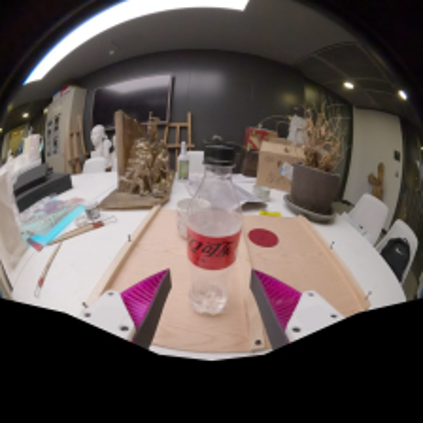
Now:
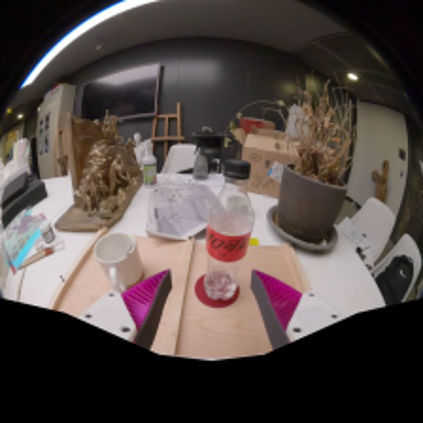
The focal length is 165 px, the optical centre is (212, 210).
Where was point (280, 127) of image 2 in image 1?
[283, 135]
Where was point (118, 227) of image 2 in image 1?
[169, 206]
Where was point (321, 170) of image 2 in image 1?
[321, 164]
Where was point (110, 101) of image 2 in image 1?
[122, 107]
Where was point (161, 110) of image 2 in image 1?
[172, 119]
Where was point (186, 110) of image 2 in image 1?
[195, 119]
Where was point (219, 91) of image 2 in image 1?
[227, 102]
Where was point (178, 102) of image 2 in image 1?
[189, 112]
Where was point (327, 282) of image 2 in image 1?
[333, 238]
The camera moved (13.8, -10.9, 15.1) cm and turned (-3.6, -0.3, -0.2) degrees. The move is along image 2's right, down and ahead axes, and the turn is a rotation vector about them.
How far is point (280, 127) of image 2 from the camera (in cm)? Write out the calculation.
In image 1: (283, 135)
Lens distortion: too large to triangulate
Depth by eye: about 211.2 cm
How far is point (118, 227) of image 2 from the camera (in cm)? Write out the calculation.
In image 1: (169, 206)
Lens distortion: too large to triangulate
Depth by eye: about 45.8 cm
